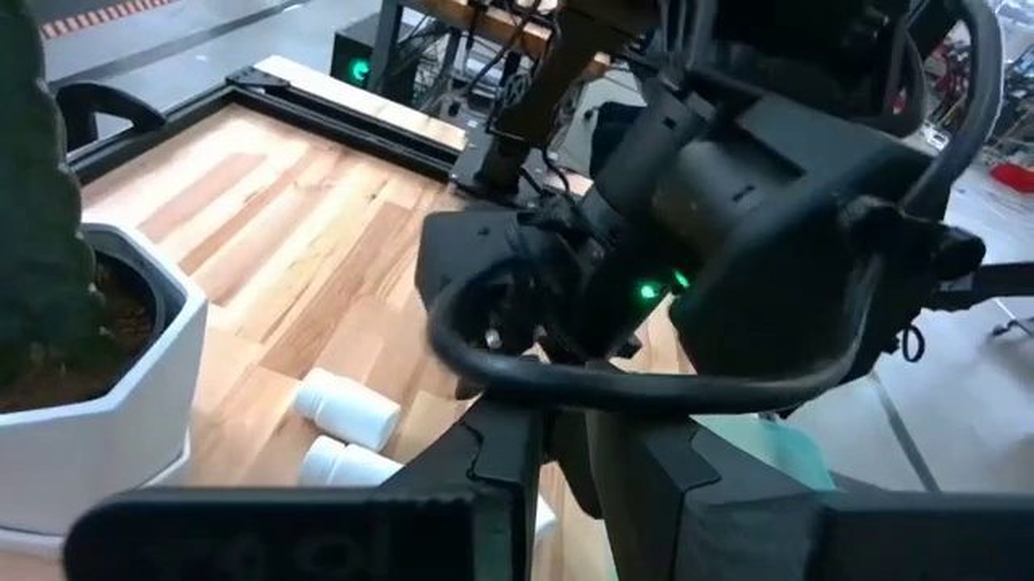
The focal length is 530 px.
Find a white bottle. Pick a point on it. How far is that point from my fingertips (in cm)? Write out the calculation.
Where the fingertips would meet: pixel (568, 386), depth ≈ 11.0 cm
White bottle: pixel (349, 410), depth ≈ 37.5 cm
Forward = object depth - fingertip depth = 37.5 - 11.0 = 26.5 cm
Right of the fingertips ≈ -13.2 cm
Down from the fingertips ≈ 6.4 cm
Straight-line distance = sqrt(forward^2 + right^2 + down^2) = sqrt(26.5^2 + (-13.2)^2 + 6.4^2) = 30.3 cm
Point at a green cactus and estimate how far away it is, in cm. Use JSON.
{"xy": [52, 300], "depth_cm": 22.7}
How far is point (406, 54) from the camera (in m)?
1.971
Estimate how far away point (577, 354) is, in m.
0.221
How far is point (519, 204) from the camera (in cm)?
70.8
